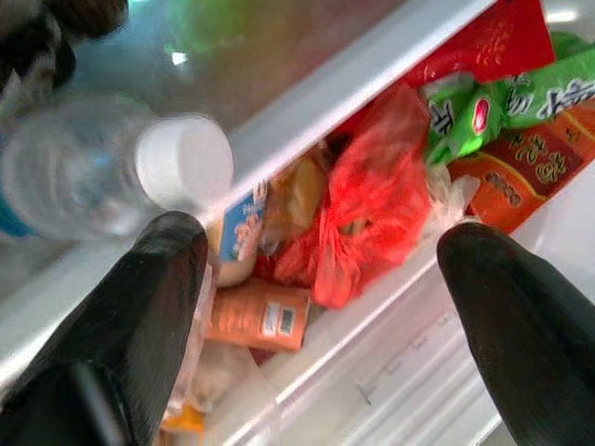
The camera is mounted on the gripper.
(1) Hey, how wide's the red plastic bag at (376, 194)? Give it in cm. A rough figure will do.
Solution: Around 8 cm.
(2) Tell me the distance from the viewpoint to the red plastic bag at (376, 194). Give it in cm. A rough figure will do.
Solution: Around 28 cm.
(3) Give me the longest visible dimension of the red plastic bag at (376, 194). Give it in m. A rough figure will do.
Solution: Around 0.17 m.
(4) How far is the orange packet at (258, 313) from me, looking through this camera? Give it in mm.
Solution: Around 301 mm.
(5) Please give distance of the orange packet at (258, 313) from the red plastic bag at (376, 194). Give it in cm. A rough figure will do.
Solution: Around 13 cm.
